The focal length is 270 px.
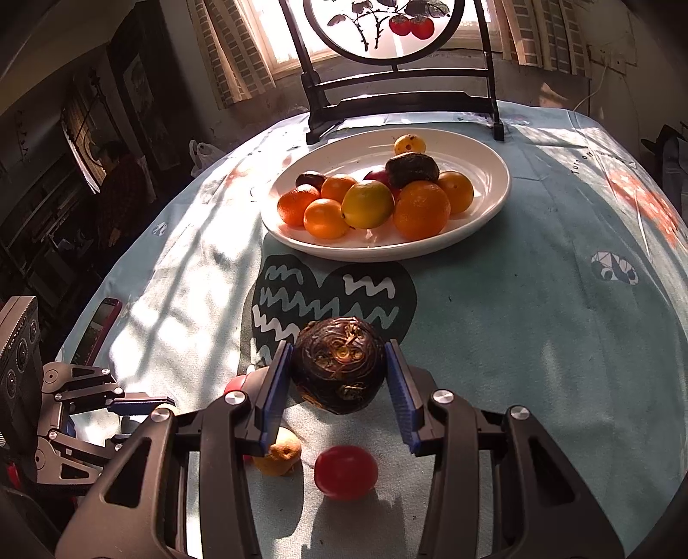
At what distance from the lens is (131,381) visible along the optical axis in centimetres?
19.0

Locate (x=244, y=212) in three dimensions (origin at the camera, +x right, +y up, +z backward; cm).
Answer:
(-12.9, 9.2, -33.2)

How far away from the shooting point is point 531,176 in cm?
22.9

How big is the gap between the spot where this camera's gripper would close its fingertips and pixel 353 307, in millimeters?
61

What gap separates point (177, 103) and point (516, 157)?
175.5cm

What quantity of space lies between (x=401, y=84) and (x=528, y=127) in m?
0.718

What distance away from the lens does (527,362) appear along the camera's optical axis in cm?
12.3

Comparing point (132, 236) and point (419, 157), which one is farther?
point (132, 236)

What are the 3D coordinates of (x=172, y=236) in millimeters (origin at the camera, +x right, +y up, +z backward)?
(-265, 70, -354)

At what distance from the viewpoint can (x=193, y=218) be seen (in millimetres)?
370

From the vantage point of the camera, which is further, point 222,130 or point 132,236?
point 132,236

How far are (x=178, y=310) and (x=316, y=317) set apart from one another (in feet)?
0.525

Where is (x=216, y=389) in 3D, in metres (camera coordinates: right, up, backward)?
(-0.091, -0.080, -0.168)

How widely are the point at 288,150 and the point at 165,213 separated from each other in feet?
0.875

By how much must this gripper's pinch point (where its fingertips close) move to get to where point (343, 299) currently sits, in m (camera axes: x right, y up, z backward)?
(0.001, 0.023, -0.064)

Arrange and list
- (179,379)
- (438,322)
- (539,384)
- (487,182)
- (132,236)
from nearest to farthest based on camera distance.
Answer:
(539,384)
(438,322)
(179,379)
(487,182)
(132,236)

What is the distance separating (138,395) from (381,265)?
0.737ft

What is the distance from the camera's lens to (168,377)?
0.186 m

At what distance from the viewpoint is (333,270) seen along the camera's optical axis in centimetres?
21.1

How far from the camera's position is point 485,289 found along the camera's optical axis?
0.164m

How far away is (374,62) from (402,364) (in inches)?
19.88

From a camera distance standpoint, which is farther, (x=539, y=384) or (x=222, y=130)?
(x=222, y=130)

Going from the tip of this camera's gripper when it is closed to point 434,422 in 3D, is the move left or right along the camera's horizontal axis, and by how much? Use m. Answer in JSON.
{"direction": "right", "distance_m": 0.028}

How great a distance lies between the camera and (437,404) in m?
0.074

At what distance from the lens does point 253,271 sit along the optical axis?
9.69 inches

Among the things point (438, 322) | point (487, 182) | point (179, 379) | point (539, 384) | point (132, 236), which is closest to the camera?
point (539, 384)

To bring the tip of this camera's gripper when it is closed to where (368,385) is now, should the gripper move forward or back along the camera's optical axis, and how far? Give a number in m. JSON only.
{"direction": "back", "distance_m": 0.024}
